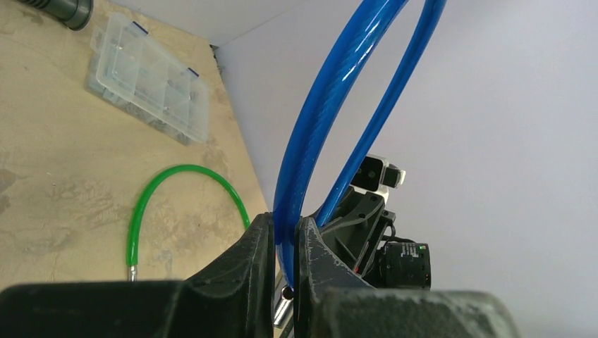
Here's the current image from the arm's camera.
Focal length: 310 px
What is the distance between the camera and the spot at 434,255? approx. 70.7cm
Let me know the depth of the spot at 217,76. approx. 74.4cm
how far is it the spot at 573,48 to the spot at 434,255 approx. 49.7cm
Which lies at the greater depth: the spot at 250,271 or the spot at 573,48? the spot at 573,48
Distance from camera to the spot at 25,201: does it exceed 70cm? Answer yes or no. no
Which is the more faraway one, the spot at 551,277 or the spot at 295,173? the spot at 551,277
